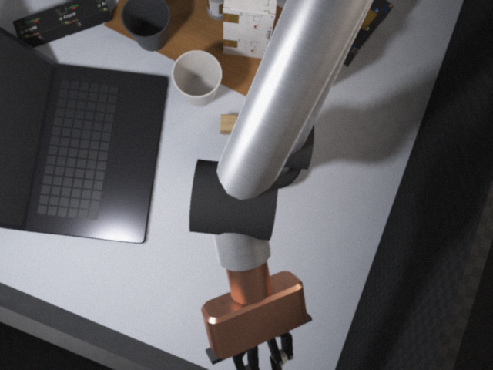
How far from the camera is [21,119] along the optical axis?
0.84m

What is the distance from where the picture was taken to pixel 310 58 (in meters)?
0.37

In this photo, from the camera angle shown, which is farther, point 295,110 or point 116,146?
point 116,146

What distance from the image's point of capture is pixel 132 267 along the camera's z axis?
2.838 feet

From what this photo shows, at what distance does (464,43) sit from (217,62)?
0.46 meters

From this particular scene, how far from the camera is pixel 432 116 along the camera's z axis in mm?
882

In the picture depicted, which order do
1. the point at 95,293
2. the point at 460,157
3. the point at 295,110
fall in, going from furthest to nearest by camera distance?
the point at 95,293, the point at 460,157, the point at 295,110

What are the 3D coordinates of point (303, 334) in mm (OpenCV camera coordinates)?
(106, 275, 859)

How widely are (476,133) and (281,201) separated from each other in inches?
14.53

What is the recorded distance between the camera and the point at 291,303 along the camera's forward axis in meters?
0.54

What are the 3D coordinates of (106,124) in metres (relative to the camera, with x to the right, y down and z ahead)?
(-0.269, -0.116, 0.896)

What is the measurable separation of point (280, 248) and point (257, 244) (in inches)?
15.91

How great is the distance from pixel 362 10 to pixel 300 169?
1.750 ft

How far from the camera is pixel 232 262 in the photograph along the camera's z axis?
49.1cm

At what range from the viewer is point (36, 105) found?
0.87 m

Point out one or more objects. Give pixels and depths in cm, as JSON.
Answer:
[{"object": "laptop", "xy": [76, 146], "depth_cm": 88.7}, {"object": "cup", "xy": [147, 22], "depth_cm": 94.2}]

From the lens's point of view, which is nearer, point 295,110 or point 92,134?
point 295,110

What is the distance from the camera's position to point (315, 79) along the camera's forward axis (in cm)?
38.0
